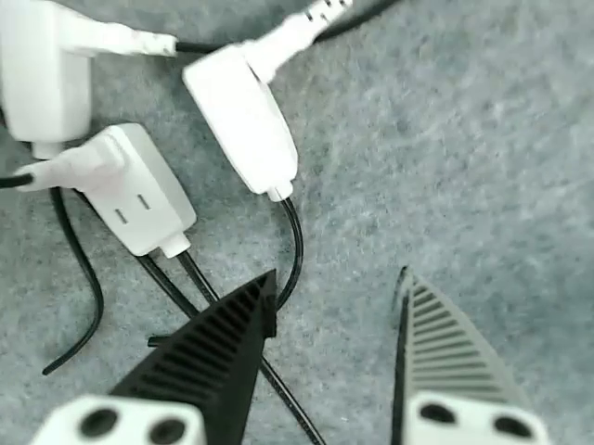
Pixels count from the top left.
Input: depth from camera for the spot at pixel (299, 100)
Roughly is fine.
Output: Around 165 mm.
Input: What distance separates the outlet socket at pixel (140, 190) from the long white block at pixel (242, 120)? Roughly is fine.
Output: Around 53 mm.
Input: What depth would a depth sensor at the camera report for the long white block at pixel (242, 120)? Roughly is fine.
Output: Around 139 mm.
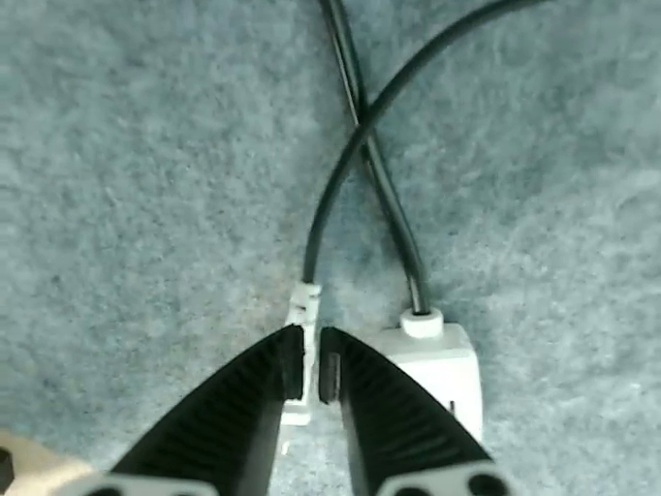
Input: depth from camera for the thin white plug at pixel (307, 302)
Roughly is fine.
Output: Around 137 mm.
Input: What distance separates the thin white plug at pixel (307, 302) from the spot at pixel (143, 313)? Roughly is fine.
Output: Around 49 mm.
Input: What depth would a depth sensor at the camera report for the spot at pixel (615, 401)? Roughly is fine.
Output: Around 164 mm.
